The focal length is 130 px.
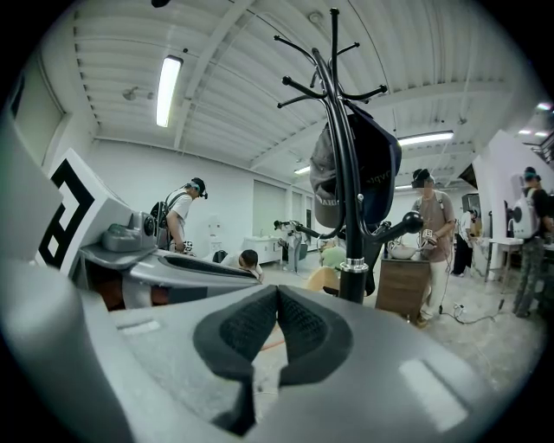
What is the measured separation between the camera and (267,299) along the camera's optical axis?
9.0 centimetres

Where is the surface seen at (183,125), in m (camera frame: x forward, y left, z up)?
(1.696, 1.653, 1.664)

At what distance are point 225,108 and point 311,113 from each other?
145.1 centimetres

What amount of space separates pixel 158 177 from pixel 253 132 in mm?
2265

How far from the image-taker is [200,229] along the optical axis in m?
2.762

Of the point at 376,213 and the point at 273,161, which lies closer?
the point at 376,213

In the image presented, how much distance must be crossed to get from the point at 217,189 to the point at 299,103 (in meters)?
2.581

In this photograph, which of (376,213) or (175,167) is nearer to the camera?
(376,213)

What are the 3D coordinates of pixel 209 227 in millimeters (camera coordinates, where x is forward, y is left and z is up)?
(2761, 1567, -170)

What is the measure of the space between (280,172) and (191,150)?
259.8 cm

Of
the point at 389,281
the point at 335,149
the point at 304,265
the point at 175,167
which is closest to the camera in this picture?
the point at 335,149

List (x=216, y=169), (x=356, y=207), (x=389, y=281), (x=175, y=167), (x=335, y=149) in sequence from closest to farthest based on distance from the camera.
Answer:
(x=356, y=207), (x=335, y=149), (x=389, y=281), (x=175, y=167), (x=216, y=169)

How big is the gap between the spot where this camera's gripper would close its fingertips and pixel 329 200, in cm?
25.3

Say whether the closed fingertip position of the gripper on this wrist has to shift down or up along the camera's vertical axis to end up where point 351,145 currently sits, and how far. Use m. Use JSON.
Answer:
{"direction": "up", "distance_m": 0.200}

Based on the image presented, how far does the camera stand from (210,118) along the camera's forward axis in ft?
6.022

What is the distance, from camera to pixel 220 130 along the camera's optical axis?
86.08 inches

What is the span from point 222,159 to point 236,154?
38.5 cm

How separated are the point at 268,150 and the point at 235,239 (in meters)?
2.414

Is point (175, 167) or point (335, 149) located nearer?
point (335, 149)

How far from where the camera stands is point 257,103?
1659 millimetres

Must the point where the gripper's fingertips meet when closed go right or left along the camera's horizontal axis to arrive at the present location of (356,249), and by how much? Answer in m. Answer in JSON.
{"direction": "right", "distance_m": 0.151}

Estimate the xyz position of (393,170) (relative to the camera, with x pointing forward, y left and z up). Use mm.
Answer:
(191, -219, 96)

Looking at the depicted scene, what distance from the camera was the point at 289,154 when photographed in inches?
120.17

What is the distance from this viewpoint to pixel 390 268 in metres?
1.020

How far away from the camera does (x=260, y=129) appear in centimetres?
227.1

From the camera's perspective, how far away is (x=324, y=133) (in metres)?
0.313

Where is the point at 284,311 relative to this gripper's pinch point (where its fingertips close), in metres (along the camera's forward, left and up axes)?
(-0.014, -0.012, -0.020)
